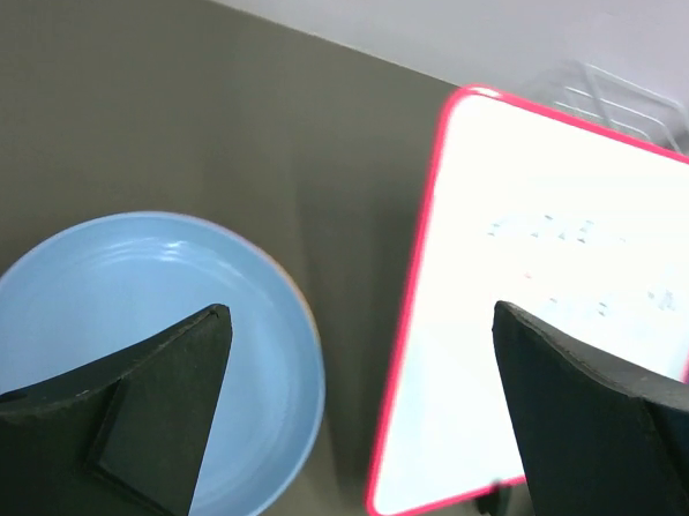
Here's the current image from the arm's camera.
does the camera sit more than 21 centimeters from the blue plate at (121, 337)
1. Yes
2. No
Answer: 1
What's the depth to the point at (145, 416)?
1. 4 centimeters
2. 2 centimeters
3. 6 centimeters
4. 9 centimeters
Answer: 4
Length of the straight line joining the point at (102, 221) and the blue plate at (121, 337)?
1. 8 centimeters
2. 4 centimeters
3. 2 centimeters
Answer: 1
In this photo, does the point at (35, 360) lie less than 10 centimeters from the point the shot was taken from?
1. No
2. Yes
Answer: 1
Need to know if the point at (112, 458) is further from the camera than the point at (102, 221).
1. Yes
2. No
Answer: 2
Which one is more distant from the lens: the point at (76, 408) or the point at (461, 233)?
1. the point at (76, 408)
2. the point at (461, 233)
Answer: 2
